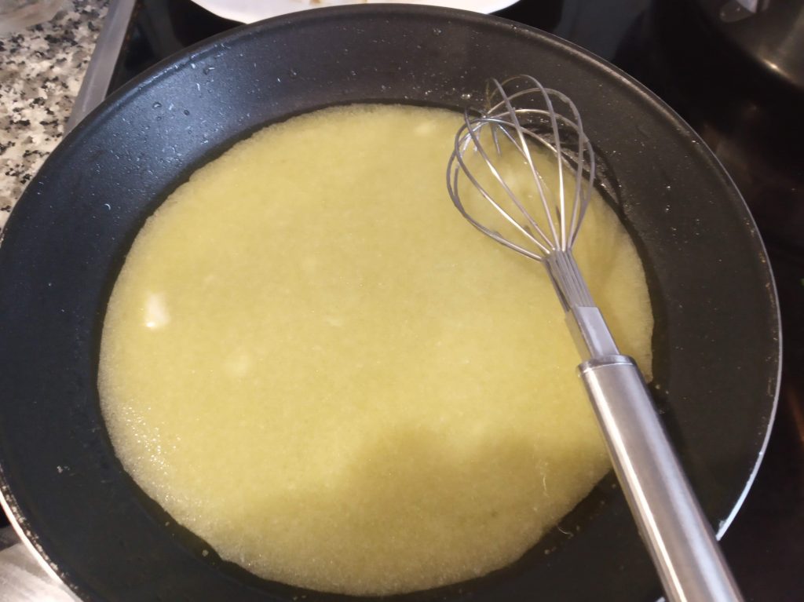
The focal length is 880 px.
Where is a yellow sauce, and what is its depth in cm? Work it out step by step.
Position in the image: (356, 359)
Endpoints: (119, 279), (605, 456)
Size in the image = √((605 - 119)² + (456 - 279)²) = 517 px
True size ≈ 20.6 cm
Depth = focal length · true size / size in the image = 880 · 20.6 / 517 = 35.1 cm
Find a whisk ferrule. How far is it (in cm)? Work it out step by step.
Position in the image: (579, 307)
Endpoints: (554, 251), (602, 356)
Size in the image = √((602 - 554)² + (356 - 251)²) = 115 px
True size ≈ 4.1 cm
Depth = focal length · true size / size in the image = 880 · 4.1 / 115 = 31.4 cm
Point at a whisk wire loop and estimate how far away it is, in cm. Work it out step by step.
Position in the image: (523, 136)
Endpoints: (505, 80), (548, 256)
Size in the image = √((548 - 505)² + (256 - 80)²) = 181 px
True size ≈ 7.8 cm
Depth = focal length · true size / size in the image = 880 · 7.8 / 181 = 37.9 cm
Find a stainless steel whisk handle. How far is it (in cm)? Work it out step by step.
Position in the image: (655, 486)
Endpoints: (600, 358), (708, 601)
Size in the image = √((708 - 600)² + (601 - 358)²) = 266 px
True size ≈ 7.9 cm
Depth = focal length · true size / size in the image = 880 · 7.9 / 266 = 26.1 cm
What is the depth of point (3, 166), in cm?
38.9
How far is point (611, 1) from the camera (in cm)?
44.0
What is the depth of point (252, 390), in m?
0.347
